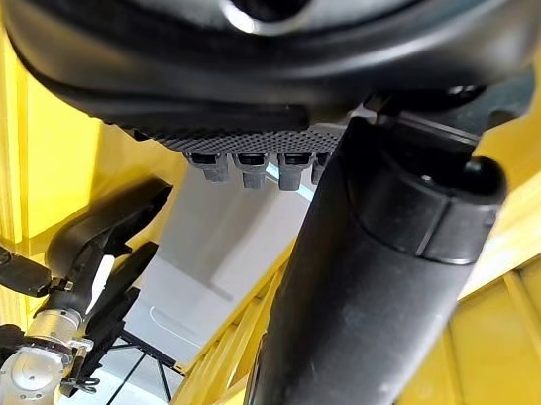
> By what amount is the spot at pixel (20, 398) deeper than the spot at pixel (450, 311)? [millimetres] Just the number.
254
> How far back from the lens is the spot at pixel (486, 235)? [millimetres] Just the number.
55
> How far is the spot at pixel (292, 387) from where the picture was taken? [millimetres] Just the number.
80
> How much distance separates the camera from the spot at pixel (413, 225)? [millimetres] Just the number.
55
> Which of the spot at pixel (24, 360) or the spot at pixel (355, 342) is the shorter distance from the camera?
spot at pixel (355, 342)
